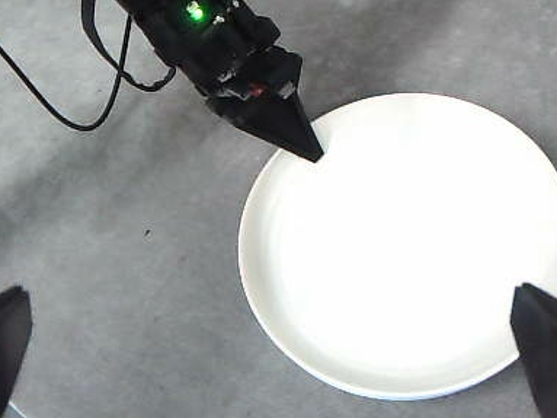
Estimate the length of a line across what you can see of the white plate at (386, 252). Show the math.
Actual span ≈ 20.3 cm
Opposite edges: (307, 370), (501, 117)
Span in pixels = sqrt((501 - 307)^2 + (370 - 117)^2) = 319 px
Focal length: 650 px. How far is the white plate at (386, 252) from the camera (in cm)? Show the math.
Distance = focal length * actual span / span in pixels = 650 * 20.3 / 319 = 41.4 cm
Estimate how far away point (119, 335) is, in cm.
46.9
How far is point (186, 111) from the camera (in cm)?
57.0
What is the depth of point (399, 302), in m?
0.41
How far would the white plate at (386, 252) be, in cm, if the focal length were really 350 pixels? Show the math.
Distance = focal length * actual span / span in pixels = 350 * 20.3 / 319 = 22.3 cm
